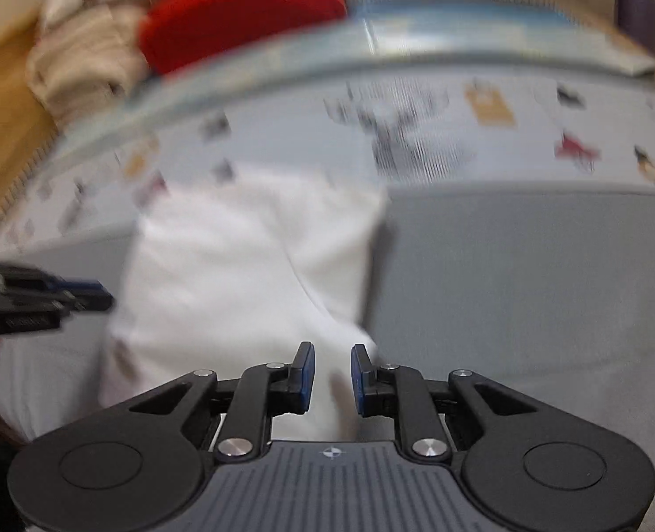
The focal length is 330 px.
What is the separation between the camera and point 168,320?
0.253 metres

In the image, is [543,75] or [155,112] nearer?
[543,75]

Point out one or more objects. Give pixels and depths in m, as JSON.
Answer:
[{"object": "grey mat", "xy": [535, 296], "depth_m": 0.243}]

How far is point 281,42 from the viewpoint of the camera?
72.1cm

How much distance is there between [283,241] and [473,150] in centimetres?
26.0

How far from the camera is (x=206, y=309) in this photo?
248mm

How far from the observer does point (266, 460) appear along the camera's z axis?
2.10 inches

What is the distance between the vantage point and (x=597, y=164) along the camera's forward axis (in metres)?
0.305

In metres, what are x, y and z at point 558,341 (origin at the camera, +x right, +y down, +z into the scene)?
(0.187, 0.060, 0.215)

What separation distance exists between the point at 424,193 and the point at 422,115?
0.540 feet

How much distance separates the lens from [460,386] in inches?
3.18

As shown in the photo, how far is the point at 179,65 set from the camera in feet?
2.553

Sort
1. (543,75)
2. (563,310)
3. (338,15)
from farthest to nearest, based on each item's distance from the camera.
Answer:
(338,15), (543,75), (563,310)

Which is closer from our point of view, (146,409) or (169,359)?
(146,409)

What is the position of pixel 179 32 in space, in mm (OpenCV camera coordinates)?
(-408, -641, 672)

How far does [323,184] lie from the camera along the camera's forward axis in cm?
31.7

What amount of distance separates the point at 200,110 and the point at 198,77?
24.0 cm

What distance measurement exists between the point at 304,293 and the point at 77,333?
13.51 inches
